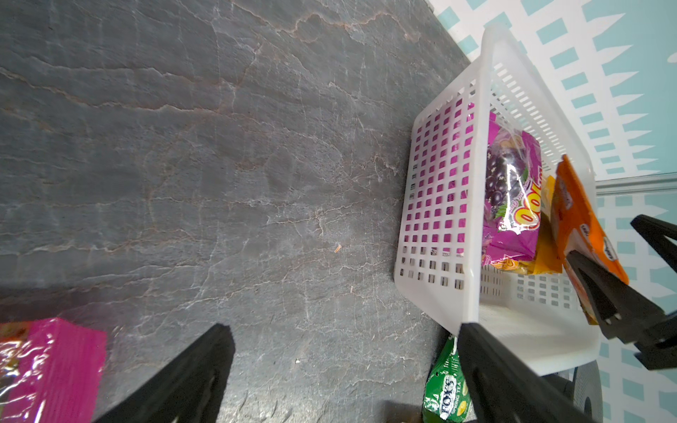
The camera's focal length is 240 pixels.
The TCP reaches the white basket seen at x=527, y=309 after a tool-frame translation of 11.5 inches to the right, 8.5 inches down and 7.9 inches forward.
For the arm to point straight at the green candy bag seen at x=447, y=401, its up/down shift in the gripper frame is 8.9 inches down.
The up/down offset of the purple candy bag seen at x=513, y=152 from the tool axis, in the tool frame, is 0.9 inches up.
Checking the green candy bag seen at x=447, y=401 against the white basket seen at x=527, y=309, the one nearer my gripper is the green candy bag.
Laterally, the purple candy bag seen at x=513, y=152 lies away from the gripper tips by 7.0 inches to the right.
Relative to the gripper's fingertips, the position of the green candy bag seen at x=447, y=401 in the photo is lower.
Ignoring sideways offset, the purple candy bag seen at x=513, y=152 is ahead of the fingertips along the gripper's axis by 7.1 inches.
